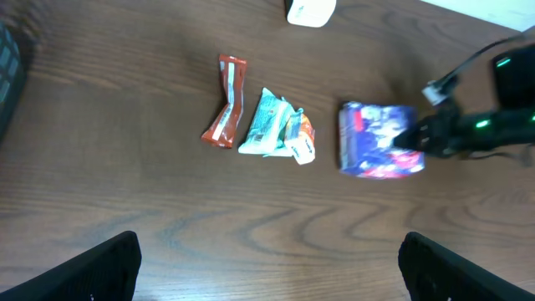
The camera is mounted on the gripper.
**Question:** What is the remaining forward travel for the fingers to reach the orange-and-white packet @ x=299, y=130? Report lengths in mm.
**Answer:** 332

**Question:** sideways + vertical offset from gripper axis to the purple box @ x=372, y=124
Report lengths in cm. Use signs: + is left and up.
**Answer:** (-18.0, -9.5)

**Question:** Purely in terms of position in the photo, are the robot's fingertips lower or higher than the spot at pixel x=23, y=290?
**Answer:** higher

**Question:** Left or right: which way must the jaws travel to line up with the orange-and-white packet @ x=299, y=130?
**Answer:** right

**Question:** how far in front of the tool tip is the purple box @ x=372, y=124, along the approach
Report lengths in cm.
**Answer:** 38.0

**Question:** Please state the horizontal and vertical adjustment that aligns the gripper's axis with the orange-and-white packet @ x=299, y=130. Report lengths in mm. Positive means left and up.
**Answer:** (-47, -89)

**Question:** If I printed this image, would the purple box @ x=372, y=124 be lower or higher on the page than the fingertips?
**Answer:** higher

